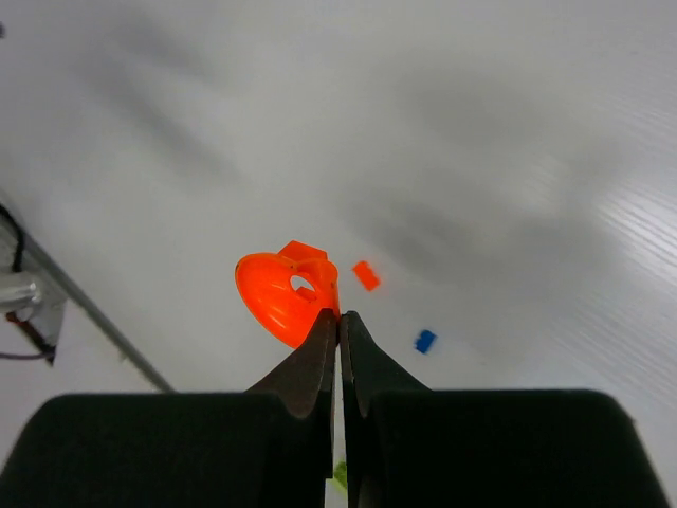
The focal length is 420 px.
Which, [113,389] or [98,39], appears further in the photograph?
[113,389]

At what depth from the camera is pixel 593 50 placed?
247mm

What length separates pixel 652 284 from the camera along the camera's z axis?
0.820 feet

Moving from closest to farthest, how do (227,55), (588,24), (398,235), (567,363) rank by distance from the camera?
1. (588,24)
2. (567,363)
3. (398,235)
4. (227,55)

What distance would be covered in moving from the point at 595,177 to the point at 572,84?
0.194ft

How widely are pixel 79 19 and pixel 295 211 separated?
35.8 centimetres

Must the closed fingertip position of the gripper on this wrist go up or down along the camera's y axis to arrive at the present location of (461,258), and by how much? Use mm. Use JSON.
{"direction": "up", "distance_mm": 22}

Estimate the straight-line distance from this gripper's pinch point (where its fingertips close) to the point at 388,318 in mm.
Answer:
194

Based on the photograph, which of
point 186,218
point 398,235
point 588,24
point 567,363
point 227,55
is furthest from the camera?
point 186,218

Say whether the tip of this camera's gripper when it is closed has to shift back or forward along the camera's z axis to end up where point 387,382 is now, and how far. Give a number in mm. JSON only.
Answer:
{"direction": "back", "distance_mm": 65}

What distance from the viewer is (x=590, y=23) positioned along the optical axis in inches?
9.68

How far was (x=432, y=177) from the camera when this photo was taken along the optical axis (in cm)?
30.4

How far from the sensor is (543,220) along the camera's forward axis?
274 millimetres

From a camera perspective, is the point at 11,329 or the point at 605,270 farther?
the point at 11,329

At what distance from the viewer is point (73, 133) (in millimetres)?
500

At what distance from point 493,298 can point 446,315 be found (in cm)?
3.7

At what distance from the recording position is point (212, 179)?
405mm

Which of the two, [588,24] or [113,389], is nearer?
[588,24]

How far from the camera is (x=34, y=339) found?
589 millimetres

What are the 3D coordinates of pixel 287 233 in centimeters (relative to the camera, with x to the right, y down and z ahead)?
(-5.3, -2.3, 37.2)

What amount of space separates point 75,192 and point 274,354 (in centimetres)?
34.1

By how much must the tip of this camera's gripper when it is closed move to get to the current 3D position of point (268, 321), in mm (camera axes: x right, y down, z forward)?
(-27, 2, 8)

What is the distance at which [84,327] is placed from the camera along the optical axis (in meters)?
0.538

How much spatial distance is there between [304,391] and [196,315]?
0.397m

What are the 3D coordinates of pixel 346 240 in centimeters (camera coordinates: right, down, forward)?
(0.0, -1.5, 34.5)

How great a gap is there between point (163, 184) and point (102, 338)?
0.750ft

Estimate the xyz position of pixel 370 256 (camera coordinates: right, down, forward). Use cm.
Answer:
(2.0, -0.2, 33.7)
